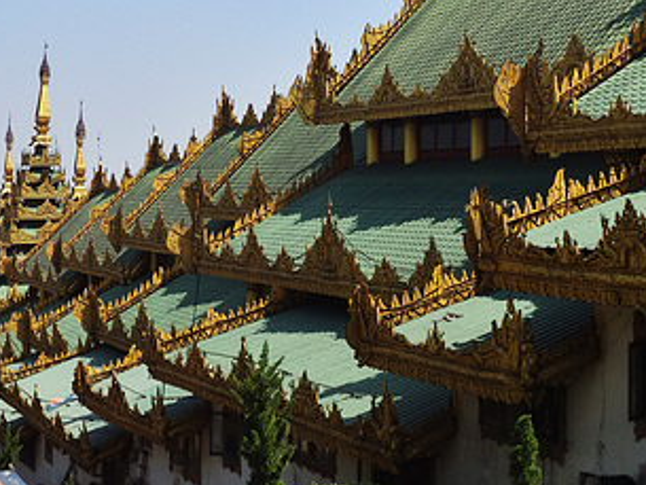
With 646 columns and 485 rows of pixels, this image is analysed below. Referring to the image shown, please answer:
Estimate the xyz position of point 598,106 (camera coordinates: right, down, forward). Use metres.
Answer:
(3.84, -1.89, 13.85)

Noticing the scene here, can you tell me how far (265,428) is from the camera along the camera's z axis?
12385 millimetres

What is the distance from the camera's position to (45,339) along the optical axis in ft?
92.5

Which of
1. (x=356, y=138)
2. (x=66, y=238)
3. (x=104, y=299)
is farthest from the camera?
(x=66, y=238)

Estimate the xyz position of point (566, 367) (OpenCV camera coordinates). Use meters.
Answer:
(2.92, 1.48, 12.16)

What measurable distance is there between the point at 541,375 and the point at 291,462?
21.6 feet

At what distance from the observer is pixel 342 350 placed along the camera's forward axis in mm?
17054

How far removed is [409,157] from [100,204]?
22613mm

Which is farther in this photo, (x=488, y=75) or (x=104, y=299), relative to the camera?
(x=104, y=299)

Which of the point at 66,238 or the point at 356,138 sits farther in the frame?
the point at 66,238

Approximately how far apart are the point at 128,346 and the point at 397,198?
806 cm

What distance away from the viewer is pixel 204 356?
18148 millimetres

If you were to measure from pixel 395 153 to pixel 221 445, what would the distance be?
7.26 meters

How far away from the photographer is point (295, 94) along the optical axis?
28896 millimetres

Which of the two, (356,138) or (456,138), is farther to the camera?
(356,138)

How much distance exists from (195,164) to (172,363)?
15.8 m

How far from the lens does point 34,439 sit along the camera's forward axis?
27.8 meters

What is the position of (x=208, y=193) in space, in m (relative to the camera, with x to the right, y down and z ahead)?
(-2.95, -1.28, 26.13)

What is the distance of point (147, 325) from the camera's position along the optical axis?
21.5m

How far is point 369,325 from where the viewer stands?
1348cm

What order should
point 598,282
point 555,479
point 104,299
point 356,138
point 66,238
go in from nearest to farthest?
point 598,282
point 555,479
point 356,138
point 104,299
point 66,238

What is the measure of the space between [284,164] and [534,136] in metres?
12.4

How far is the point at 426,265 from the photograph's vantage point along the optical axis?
14.6 metres
